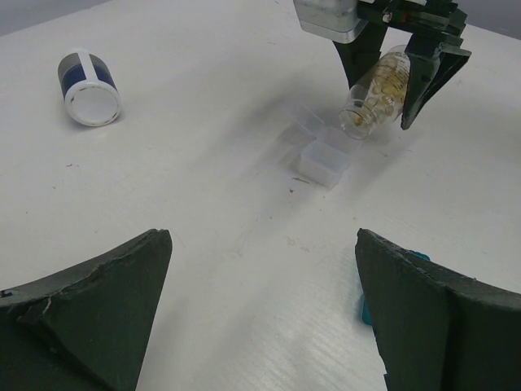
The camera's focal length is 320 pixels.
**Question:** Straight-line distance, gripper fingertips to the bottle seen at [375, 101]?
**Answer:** The distance from the fingertips to the bottle seen at [375, 101] is 20.0 cm.

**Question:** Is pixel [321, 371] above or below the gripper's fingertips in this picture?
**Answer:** Pixel [321, 371] appears below the gripper's fingertips in the picture.

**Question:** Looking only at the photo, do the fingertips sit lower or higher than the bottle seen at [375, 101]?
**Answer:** In the photo, the fingertips appear lower than the bottle seen at [375, 101].

